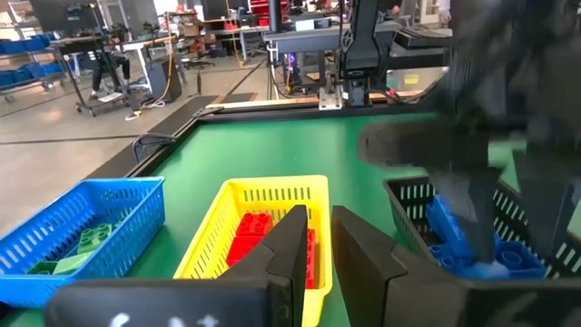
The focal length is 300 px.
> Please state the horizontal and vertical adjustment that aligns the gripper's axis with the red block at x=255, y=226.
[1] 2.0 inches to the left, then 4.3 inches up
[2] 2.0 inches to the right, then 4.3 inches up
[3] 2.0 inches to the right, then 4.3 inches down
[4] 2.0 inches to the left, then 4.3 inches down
4
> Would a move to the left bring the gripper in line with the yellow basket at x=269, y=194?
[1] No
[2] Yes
2
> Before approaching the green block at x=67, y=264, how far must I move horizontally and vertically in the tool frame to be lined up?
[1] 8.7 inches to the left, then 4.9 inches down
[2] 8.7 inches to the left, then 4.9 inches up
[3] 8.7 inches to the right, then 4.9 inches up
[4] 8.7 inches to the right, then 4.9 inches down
1
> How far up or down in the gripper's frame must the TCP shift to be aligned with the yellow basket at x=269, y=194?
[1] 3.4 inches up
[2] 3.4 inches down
2
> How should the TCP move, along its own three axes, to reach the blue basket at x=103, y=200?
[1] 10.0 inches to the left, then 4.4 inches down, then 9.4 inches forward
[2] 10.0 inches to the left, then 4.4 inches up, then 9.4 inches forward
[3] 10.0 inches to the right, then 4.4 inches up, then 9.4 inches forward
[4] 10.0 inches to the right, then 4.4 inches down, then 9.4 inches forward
1
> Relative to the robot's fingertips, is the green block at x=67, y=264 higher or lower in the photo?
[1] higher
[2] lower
2
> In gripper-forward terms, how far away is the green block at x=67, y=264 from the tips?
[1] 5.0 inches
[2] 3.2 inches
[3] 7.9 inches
1
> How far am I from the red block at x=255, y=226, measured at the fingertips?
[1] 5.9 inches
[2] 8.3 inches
2
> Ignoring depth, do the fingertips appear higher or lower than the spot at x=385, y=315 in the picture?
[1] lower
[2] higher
2
